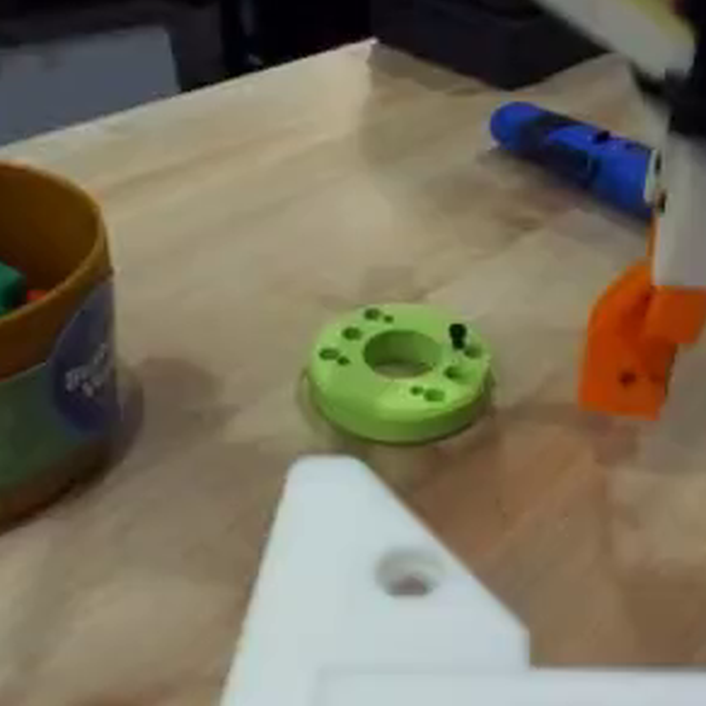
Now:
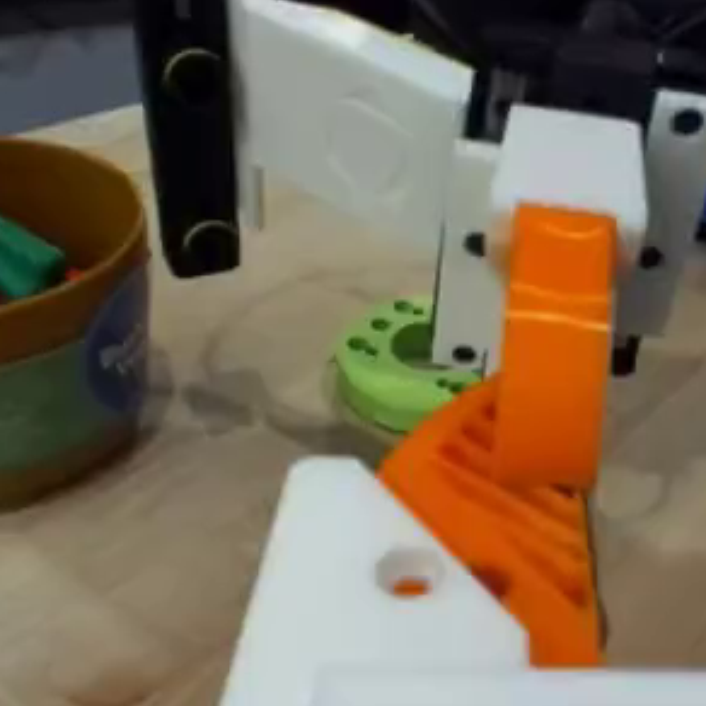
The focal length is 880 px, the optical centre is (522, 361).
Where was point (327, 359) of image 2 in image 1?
[299, 370]
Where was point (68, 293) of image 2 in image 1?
[30, 315]
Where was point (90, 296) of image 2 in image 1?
[52, 317]
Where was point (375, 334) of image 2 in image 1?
[347, 344]
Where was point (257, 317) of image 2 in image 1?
[227, 331]
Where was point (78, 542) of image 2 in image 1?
[50, 568]
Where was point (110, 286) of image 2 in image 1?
[72, 306]
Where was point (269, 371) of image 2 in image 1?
[241, 385]
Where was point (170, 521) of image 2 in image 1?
[144, 542]
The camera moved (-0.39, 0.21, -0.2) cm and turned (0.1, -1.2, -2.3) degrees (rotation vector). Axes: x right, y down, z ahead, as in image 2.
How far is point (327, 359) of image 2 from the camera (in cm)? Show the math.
In image 1: (299, 370)
Lens distortion: small
Corrected for the turn = (299, 370) rotated by (-0.1, 1.2, 2.3) degrees = (318, 363)
Shift in x = 318 - 327 = -9 px, too small to triangulate
Estimated depth ≈ 44.5 cm
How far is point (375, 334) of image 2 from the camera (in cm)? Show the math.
In image 1: (347, 344)
Lens distortion: small
Corrected for the turn = (347, 344) rotated by (-0.1, 1.2, 2.3) degrees = (367, 339)
Shift in x = 367 - 375 = -8 px, too small to triangulate
Estimated depth ≈ 43.1 cm
